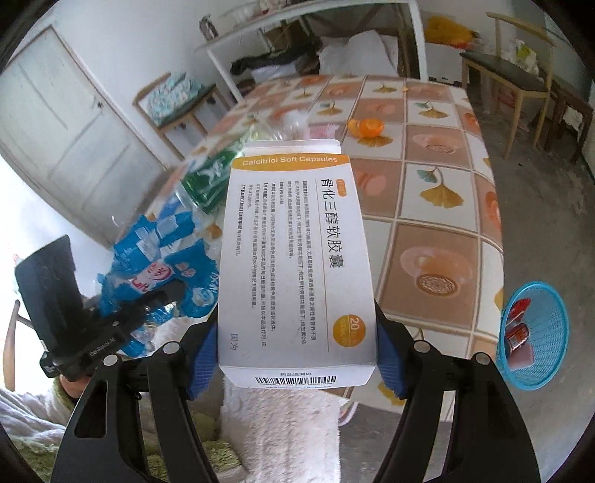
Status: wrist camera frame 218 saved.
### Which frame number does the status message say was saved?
The status message says frame 218 was saved.

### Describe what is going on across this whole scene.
A black gripper with blue pads holds a white and orange box printed with Chinese text and the words Calcitriol Soft Capsules. Behind it is a long table with a tiled pattern, with blue and green plastic packaging on its left side. Wooden chairs, a pale door and a blue basket on the floor are also in view.

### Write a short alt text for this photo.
A gripper holds a white and orange capsule box in front of a patterned table in a room with chairs.

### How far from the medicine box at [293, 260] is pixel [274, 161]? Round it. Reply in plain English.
Around 6 centimeters.

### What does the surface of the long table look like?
It is covered in a tile-like pattern of brown and cream squares, some decorated with yellow leaf shapes.

